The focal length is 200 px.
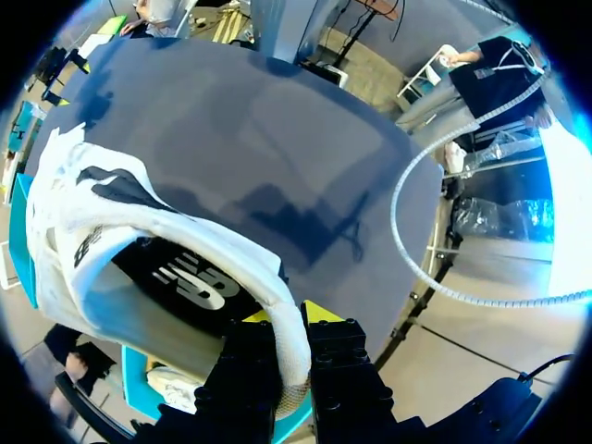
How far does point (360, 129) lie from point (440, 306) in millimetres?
1550

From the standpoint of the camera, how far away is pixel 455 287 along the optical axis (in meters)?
1.21

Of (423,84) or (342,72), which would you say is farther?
(423,84)

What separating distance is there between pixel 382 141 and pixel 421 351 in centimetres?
150.7

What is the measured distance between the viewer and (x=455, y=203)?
1490mm

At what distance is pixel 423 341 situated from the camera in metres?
1.09

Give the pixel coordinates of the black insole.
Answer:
[177, 278]

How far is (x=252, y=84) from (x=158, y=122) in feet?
0.80

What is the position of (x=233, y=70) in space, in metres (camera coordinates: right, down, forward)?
(-0.154, -0.394, 0.360)

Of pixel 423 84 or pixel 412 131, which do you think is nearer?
pixel 412 131

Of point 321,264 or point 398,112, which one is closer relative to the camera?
point 321,264

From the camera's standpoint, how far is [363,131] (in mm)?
434

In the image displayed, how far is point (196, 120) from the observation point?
13.66 inches

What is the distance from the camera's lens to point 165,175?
33.4 cm

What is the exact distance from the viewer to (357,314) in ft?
1.41

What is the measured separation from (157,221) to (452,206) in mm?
2235

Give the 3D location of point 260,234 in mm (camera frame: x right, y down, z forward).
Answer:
(-67, 15, 380)

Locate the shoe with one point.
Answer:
(112, 208)

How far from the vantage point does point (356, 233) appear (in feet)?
1.40
